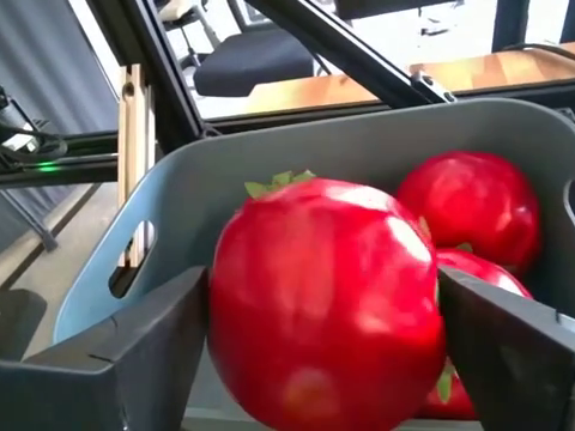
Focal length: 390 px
From the viewpoint of this photo, the spot at pixel (357, 223) is 3.4 inches away.
The estimated depth of the grey basket @ (569, 156) from the camera is 5.8 inches.
The distance from the camera to the spot at pixel (271, 266) is 3.3 inches.
As far as I can tell, the spot at pixel (563, 71) is 13.4 inches from the camera.
Of the spot at pixel (527, 65) and the spot at pixel (342, 371), the one sitting further away is the spot at pixel (527, 65).
